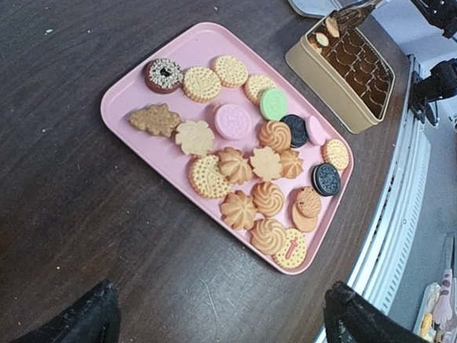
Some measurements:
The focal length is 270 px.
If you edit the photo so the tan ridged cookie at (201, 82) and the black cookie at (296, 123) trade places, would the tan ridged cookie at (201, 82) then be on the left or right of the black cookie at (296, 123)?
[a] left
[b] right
[b]
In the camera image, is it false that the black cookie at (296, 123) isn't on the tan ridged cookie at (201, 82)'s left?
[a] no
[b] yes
[a]
